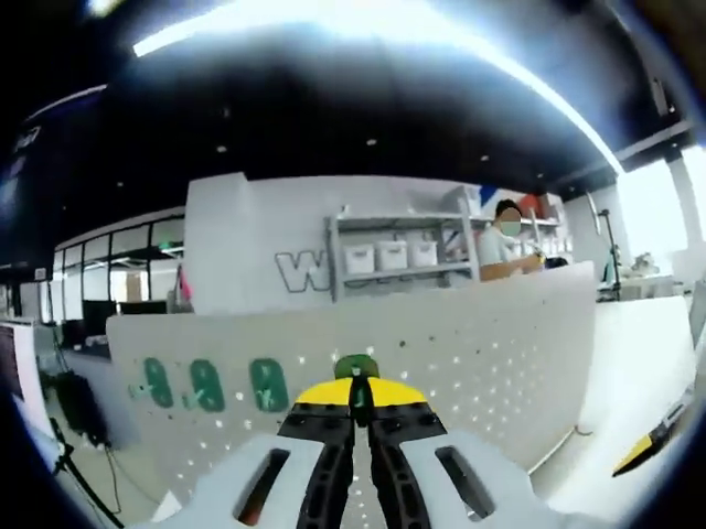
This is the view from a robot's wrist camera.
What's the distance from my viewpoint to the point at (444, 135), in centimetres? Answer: About 217.8 cm
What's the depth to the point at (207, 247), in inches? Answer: About 85.5 in
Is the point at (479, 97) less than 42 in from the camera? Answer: Nope
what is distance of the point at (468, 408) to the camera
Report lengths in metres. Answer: About 0.181 m
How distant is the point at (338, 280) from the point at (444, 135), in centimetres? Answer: About 196.0 cm
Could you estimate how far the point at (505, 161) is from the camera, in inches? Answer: About 103.0 in
